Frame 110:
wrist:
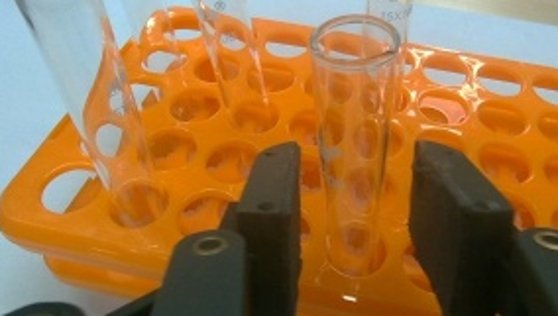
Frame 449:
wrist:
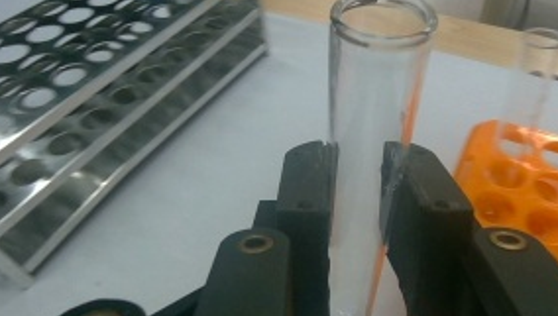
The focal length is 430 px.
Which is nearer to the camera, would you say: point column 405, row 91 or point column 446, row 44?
point column 405, row 91
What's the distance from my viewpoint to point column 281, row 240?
7.5 cm
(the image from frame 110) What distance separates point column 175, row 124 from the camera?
15.5 cm
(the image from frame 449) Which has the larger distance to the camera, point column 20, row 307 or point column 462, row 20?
point column 462, row 20
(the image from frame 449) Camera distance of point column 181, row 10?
27.5 cm
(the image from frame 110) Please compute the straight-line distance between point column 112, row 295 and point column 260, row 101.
9.2 cm
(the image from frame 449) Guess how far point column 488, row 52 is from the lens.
37.7 cm
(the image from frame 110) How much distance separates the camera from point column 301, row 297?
11.7 cm
